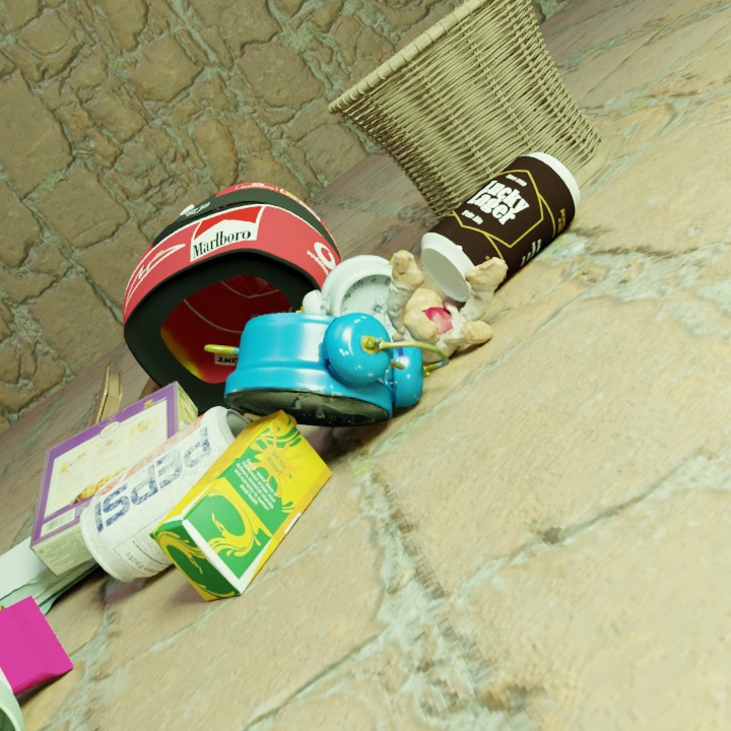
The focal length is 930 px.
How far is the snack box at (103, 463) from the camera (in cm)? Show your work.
Opposite edges: (176, 383), (43, 562)
Real size ≈ 19.6 cm
Size in pixels = √((176 − 43)² + (562 − 383)²) = 223 px
Depth = focal length × real size ÷ size in pixels = 930 × 19.6 ÷ 223 = 81.7 cm
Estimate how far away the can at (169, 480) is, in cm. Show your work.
Opposite edges: (220, 405), (124, 582)
Real size ≈ 15.0 cm
Size in pixels = √((220 − 124)² + (582 − 405)²) = 201 px
Depth = focal length × real size ÷ size in pixels = 930 × 15.0 ÷ 201 = 69.4 cm
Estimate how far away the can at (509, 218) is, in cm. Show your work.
Opposite edges: (433, 282), (569, 171)
Real size ≈ 14.5 cm
Size in pixels = √((569 − 433)² + (282 − 171)²) = 176 px
Depth = focal length × real size ÷ size in pixels = 930 × 14.5 ÷ 176 = 76.6 cm
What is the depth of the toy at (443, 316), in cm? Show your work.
Opposite edges: (391, 274), (506, 274)
Real size ≈ 8.7 cm
Size in pixels = 506 − 391 = 115 px
Depth = focal length × real size ÷ size in pixels = 930 × 8.7 ÷ 115 = 70.4 cm
